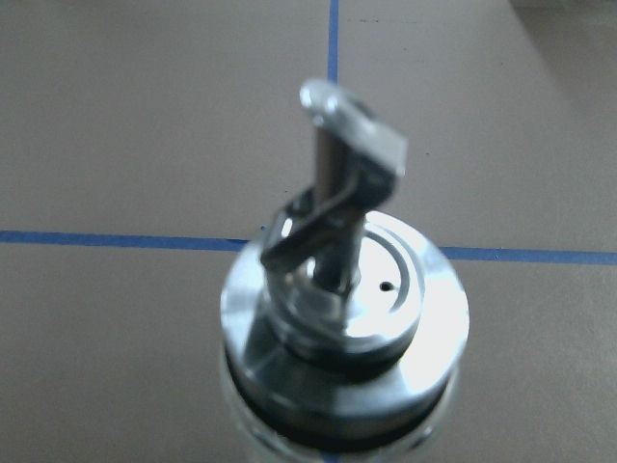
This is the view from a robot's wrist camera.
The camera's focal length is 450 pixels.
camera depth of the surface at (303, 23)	500 millimetres.
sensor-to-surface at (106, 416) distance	232 millimetres.
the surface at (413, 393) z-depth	99 millimetres.
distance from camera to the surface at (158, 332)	262 millimetres.
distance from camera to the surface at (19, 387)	240 millimetres.
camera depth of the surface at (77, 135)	372 millimetres.
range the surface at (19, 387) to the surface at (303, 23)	436 millimetres.
